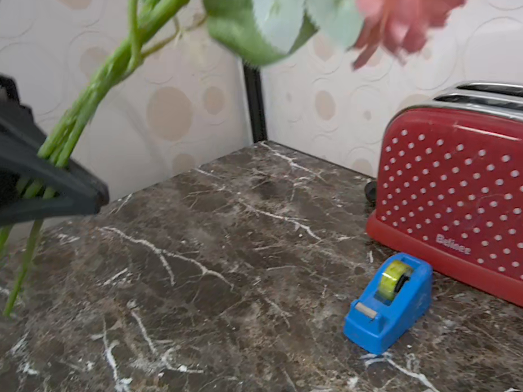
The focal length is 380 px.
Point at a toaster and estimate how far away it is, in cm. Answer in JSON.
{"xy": [505, 162], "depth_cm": 38.7}
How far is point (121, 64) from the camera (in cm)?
18.1
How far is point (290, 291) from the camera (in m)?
0.499
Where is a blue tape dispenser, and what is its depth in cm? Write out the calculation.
Pixel: (395, 299)
Opposite edges: (359, 345), (425, 261)
Size in pixels = √((425 − 359)² + (345 − 261)²) = 107 px
Actual size ≈ 12.1 cm
Depth = focal length × actual size / size in pixels = 380 × 12.1 / 107 = 43.0 cm
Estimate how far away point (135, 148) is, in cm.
79.2
